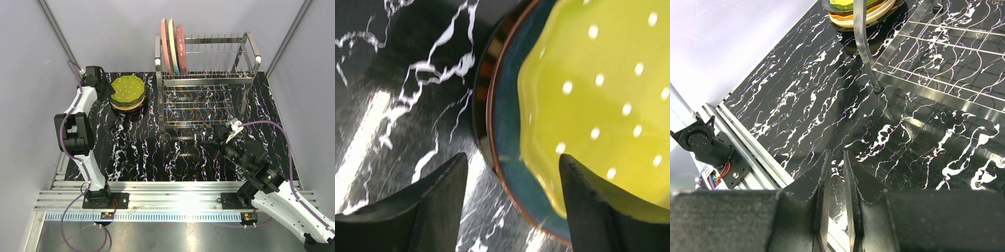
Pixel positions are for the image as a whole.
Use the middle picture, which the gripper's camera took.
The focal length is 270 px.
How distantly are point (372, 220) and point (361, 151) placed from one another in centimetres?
19.5

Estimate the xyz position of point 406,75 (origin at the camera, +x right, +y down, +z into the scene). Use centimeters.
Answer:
(-8.1, -4.2, 23.3)

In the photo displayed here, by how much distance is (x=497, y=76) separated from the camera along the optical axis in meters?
0.17

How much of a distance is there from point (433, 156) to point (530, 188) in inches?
4.13

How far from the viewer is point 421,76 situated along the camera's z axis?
0.24 m

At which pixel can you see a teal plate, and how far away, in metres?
[507, 124], 0.178 metres

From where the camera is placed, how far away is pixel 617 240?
0.07 meters

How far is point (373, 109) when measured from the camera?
232mm

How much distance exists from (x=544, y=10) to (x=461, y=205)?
0.13 meters

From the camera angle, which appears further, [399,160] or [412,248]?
[399,160]

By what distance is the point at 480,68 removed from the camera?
0.22m

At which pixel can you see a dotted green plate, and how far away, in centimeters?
(630,89), 19.8 centimeters

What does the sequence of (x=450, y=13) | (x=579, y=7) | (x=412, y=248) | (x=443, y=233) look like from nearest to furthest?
(x=412, y=248) → (x=443, y=233) → (x=579, y=7) → (x=450, y=13)

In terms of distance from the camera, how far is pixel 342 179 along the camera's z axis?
0.779 ft

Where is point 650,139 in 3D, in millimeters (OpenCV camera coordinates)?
(119, 11, 209)

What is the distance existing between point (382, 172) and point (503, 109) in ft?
0.44

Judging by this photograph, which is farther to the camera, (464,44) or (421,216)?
(464,44)

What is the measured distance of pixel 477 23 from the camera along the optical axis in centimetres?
23.7

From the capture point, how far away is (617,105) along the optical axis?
0.20 meters
